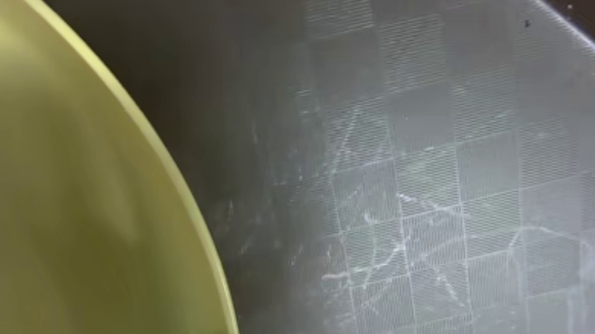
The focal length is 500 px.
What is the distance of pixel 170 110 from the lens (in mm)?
91

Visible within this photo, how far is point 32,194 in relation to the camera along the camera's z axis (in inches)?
3.46

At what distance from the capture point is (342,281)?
10.6 centimetres

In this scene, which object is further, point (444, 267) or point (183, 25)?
point (444, 267)

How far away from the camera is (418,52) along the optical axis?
3.86 inches

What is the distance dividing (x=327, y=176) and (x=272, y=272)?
23 millimetres

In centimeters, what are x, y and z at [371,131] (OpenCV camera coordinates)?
(1.4, -0.7, 10.0)

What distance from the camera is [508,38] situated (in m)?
0.10

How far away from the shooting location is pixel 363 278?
0.11 meters

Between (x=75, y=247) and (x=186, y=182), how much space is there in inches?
0.99

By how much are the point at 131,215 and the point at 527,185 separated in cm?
8.1

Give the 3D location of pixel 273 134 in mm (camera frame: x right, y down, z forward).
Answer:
(-5, -6, 96)

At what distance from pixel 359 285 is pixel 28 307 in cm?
6.8

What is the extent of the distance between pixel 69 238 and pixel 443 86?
7.8cm

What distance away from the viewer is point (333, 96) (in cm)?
9.7

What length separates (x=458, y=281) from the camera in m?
0.11

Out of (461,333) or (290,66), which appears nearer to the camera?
(290,66)

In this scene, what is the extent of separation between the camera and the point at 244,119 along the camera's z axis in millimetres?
94

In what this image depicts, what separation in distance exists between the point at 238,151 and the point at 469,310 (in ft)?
0.21

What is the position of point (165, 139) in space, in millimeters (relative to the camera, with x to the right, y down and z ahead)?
(-25, -5, 92)
